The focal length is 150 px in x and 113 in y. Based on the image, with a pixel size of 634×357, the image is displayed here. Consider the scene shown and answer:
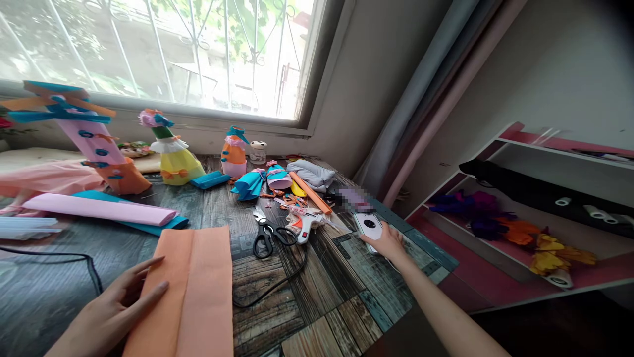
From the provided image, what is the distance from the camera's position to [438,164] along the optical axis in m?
1.078

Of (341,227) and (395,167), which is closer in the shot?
(341,227)

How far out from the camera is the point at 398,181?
3.071ft

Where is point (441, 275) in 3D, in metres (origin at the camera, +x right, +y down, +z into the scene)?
(0.301, 0.315, 0.374)

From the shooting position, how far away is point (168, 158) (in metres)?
0.417

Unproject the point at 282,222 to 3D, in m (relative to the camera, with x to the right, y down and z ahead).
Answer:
(-0.090, 0.162, 0.410)

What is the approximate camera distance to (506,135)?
0.662m

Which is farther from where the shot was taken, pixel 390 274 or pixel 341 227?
pixel 341 227

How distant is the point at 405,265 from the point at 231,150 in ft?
2.007

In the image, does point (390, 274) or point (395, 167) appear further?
point (395, 167)

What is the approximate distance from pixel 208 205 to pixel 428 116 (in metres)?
1.026

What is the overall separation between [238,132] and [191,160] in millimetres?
176

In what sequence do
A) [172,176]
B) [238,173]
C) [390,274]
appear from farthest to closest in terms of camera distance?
1. [238,173]
2. [172,176]
3. [390,274]

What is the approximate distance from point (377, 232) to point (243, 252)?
1.127ft

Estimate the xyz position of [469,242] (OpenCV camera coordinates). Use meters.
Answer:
(0.939, 0.539, 0.955)

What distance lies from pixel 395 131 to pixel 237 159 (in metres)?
0.771

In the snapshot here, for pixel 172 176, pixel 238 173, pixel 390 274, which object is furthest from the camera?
pixel 238 173

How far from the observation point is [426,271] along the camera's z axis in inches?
14.74

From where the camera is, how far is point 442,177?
1068 millimetres

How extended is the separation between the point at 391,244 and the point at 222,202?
0.462m

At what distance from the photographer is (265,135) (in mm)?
759

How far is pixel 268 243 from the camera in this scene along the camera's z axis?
34.0cm

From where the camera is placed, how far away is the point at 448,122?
93.7 centimetres
